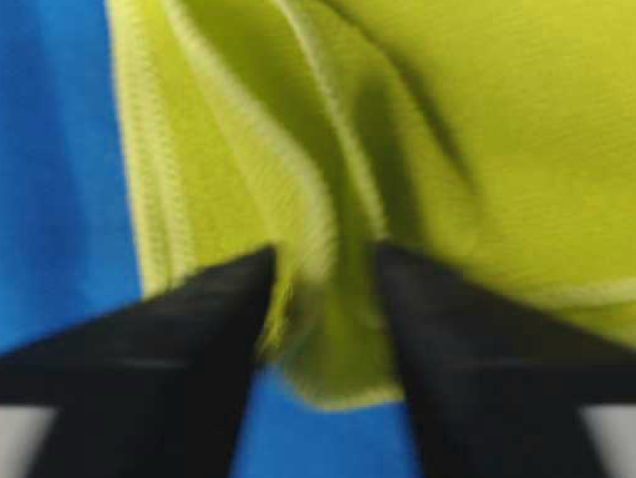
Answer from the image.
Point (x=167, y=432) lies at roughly 0.088 metres from the camera.
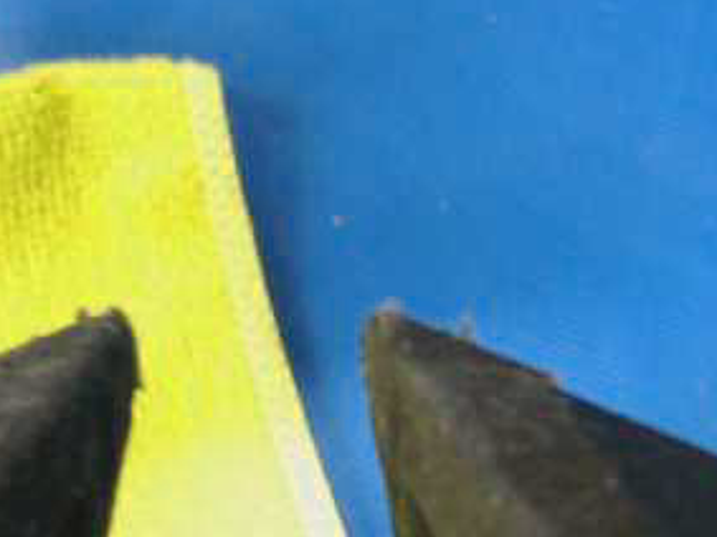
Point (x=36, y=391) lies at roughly 0.120 metres from the camera.
